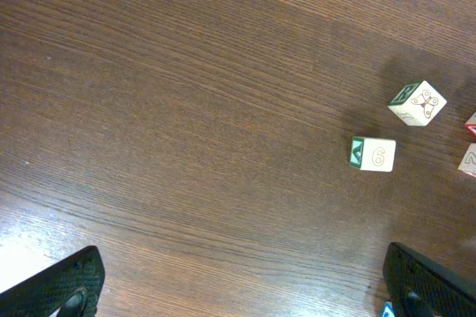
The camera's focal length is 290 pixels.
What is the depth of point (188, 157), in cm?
29.4
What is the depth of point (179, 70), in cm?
28.4
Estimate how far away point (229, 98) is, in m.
0.288
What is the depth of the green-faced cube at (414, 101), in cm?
27.6
